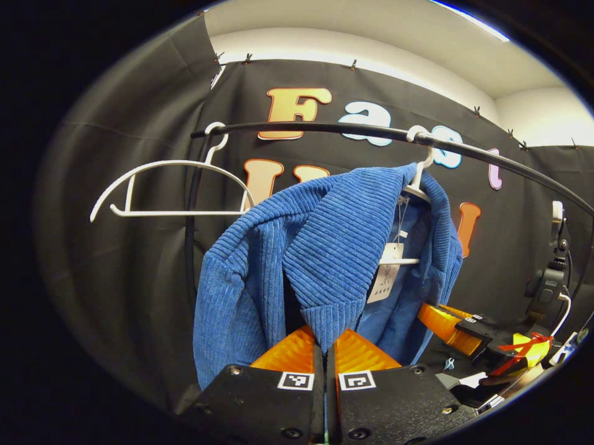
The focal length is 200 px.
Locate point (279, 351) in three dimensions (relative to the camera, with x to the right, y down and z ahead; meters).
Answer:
(-0.013, 0.081, 0.088)

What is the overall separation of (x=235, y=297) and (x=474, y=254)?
39.84 inches

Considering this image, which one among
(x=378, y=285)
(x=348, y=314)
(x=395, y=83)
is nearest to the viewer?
(x=348, y=314)

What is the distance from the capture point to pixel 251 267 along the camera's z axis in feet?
0.495

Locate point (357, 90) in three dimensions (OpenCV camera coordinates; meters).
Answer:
(0.232, -0.661, 0.652)

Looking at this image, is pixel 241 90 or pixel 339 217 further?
pixel 241 90

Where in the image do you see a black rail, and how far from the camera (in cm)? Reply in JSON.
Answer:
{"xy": [365, 131], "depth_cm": 21.2}

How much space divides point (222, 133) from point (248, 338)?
0.343 metres

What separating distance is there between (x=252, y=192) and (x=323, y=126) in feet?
1.743

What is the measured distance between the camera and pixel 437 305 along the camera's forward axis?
0.191 metres

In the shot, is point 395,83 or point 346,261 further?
point 395,83

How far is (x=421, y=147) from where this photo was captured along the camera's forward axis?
2.082ft

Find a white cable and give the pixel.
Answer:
(567, 311)

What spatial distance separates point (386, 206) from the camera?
0.450 ft

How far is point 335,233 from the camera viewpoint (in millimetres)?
132

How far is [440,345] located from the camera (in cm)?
72.3

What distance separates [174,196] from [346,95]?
846mm

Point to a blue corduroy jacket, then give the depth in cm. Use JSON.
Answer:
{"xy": [328, 247], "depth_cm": 12.8}

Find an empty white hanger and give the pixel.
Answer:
(173,188)

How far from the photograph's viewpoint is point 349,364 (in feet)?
0.240

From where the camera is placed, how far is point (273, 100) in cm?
68.8
